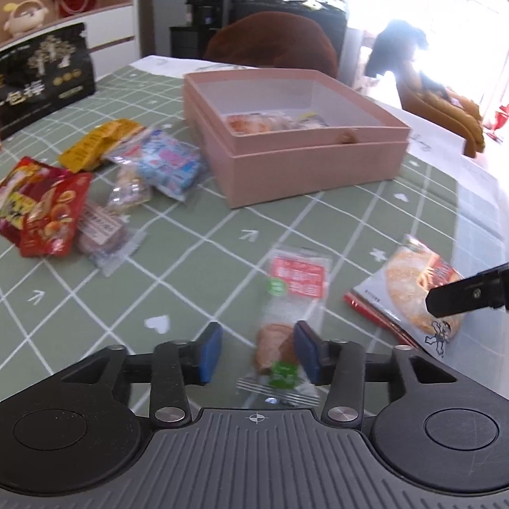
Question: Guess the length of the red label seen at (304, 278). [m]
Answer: Roughly 0.037 metres.

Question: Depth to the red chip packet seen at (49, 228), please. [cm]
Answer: It's about 19.3 centimetres away.

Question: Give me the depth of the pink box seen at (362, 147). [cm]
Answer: 24.5 centimetres or so.

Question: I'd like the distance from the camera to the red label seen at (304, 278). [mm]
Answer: 198 millimetres.

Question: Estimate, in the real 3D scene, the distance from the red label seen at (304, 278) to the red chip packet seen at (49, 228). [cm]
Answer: Estimated: 20.2 centimetres.

